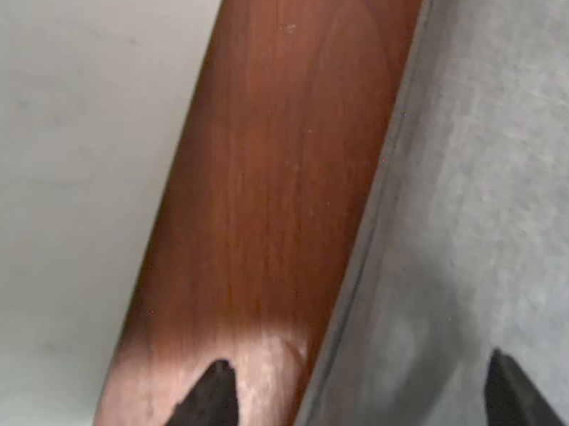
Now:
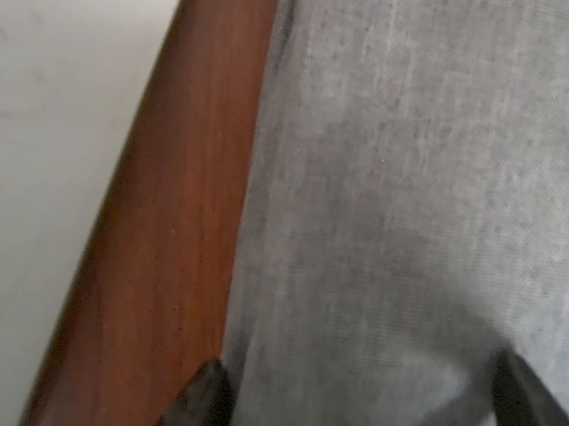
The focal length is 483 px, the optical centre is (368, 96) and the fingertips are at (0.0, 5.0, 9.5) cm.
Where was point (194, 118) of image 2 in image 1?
[217, 165]
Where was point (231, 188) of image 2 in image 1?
[251, 226]
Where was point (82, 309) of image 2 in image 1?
[134, 331]
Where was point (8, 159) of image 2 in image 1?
[69, 220]
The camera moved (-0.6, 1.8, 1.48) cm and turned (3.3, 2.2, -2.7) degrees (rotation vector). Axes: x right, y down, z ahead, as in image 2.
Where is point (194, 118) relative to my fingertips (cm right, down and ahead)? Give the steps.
Same point in image 1: (217, 165)
Lens distortion: small
Without the rotation = (217, 165) rotated by (-3.3, -2.2, 2.7) degrees = (191, 187)
Shift in y = 187 - 118 = 69 px
Pixels from centre = 187 - 96 = 91 px
Depth = (focal length × move down - pixels from centre × move ahead) / shift = (483 × 1.8 - 91 × 1.48) / 69 = (869.4 - 134.68) / 69 = 734.72 / 69 = 10.6 cm
Right of the camera = (x - centre x) × depth / focal length = (194 - 368) × 10.6 / 483 = -3.8 cm
Down from the camera = (y - centre y) × depth / focal length = (118 - 96) × 10.6 / 483 = 0.5 cm
Offset = (right, down, depth) - fingertips = (-3.8, 0.5, 10.6) - (0.0, 5.0, 9.5) = (-3.8, -4.5, 1.1) cm
Between the fingers? no
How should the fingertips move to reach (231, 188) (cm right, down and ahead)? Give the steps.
Same point in image 1: (251, 226)
Lens distortion: small
Without the rotation = (251, 226) rotated by (-3.3, -2.2, 2.7) degrees = (222, 252)
Shift in y = 252 - 188 = 64 px
Pixels from centre = 252 - 96 = 156 px
Depth = (focal length × move down - pixels from centre × move ahead) / shift = (483 × 1.8 - 156 × 1.48) / 64 = (869.4 - 230.88) / 64 = 638.52 / 64 = 10.0 cm
Right of the camera = (x - centre x) × depth / focal length = (231 - 368) × 10.0 / 483 = -2.8 cm
Down from the camera = (y - centre y) × depth / focal length = (188 - 96) × 10.0 / 483 = 1.9 cm
Offset = (right, down, depth) - fingertips = (-2.8, 1.9, 10.0) - (0.0, 5.0, 9.5) = (-2.8, -3.1, 0.5) cm
Between the fingers? no
